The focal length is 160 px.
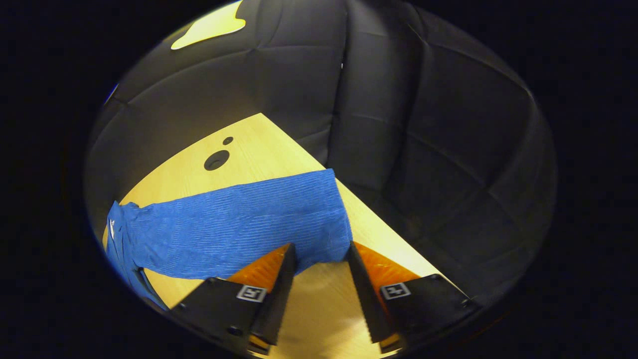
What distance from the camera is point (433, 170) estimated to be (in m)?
0.470

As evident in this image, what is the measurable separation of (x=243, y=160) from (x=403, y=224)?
77.9 cm

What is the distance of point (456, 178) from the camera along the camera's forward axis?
39.3 cm

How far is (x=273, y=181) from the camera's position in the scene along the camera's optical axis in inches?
8.08

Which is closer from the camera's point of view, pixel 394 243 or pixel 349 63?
pixel 394 243

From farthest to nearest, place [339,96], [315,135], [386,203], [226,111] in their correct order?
[386,203] > [315,135] > [339,96] > [226,111]

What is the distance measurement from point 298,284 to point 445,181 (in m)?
0.577

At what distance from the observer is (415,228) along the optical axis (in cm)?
65.8

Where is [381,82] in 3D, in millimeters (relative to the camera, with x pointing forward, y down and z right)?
(397, -379, 201)

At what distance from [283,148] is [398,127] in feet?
1.484

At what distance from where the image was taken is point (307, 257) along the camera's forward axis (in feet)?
0.467

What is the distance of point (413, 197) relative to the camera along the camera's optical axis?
60.6cm

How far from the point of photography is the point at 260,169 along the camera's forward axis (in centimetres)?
23.6

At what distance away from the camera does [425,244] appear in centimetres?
61.8

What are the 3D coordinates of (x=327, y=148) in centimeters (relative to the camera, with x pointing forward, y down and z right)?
(75.5, -19.0, 3.5)

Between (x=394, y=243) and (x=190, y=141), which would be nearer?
(x=394, y=243)

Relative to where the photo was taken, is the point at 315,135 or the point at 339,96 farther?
the point at 315,135

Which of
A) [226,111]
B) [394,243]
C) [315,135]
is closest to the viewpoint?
[394,243]

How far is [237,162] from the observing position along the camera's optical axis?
249 mm

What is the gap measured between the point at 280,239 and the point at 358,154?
0.605 meters

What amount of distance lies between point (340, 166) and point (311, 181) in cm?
59.7

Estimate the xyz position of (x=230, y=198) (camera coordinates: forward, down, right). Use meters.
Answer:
(0.192, 0.023, -0.121)

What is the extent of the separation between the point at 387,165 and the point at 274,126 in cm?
52.9
